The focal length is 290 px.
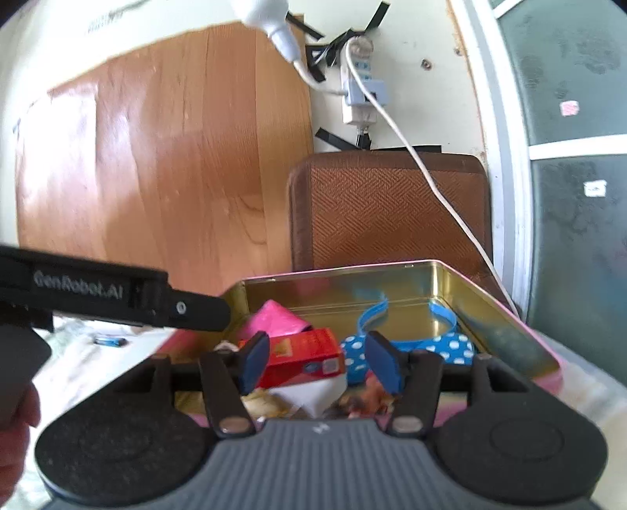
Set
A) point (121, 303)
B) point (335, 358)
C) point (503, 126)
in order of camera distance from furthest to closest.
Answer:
point (503, 126) > point (335, 358) > point (121, 303)

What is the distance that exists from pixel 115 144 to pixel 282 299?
0.420 meters

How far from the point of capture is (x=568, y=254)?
1.058 feet

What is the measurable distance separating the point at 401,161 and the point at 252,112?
0.254 meters

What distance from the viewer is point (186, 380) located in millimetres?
80

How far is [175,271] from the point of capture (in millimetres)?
472

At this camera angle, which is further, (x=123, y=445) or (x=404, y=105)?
(x=404, y=105)

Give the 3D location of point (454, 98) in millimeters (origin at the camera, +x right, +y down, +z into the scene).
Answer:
(255, -330, 446)

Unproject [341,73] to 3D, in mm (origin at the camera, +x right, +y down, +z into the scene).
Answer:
(33, -320, 396)

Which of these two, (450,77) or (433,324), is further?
(450,77)

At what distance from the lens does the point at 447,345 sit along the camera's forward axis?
0.268m

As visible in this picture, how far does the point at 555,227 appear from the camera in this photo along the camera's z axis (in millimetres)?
343

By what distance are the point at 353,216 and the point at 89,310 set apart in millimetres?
417

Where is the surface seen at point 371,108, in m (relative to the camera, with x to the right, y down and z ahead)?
(0.080, -0.256, 0.406)

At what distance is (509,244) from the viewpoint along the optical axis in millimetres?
452

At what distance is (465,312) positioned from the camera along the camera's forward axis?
319mm

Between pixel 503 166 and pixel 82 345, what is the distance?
79.1 cm

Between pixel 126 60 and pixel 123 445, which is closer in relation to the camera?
pixel 123 445

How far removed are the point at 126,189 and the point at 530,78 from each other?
0.712m

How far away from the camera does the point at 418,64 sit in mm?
428

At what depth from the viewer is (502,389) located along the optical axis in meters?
0.071

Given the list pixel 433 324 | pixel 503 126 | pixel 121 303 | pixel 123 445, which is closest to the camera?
pixel 123 445

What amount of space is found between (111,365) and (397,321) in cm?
40.4
